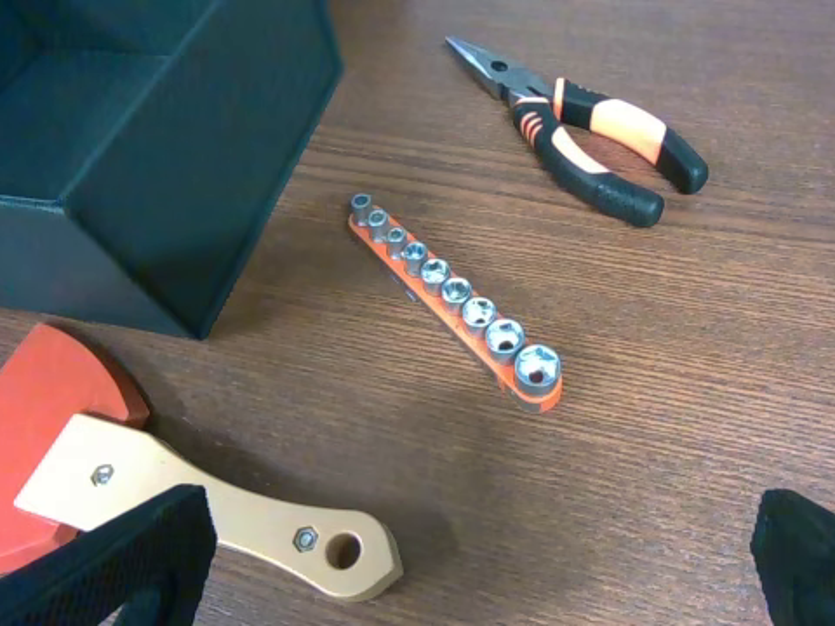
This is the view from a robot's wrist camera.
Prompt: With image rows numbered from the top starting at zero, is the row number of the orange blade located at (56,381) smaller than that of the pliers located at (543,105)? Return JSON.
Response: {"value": "no"}

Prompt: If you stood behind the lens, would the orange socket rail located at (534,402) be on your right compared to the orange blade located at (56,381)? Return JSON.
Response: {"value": "yes"}

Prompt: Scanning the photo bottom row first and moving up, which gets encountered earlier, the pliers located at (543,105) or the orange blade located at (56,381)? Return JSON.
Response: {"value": "the orange blade"}

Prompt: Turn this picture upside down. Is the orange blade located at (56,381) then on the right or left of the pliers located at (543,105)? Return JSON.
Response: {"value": "right"}

